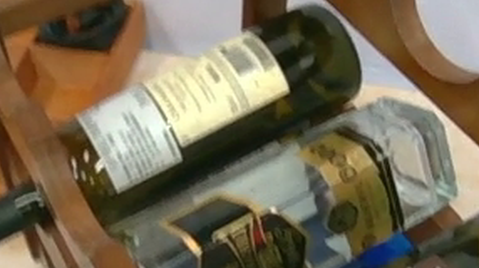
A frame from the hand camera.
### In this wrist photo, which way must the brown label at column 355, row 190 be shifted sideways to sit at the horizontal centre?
Left

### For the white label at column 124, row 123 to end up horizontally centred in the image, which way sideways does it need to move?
Right

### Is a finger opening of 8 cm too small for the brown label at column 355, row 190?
No

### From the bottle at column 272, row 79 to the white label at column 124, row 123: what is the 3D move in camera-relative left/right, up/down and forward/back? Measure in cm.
Left: 9.1 cm / down: 2.8 cm / back: 0.5 cm

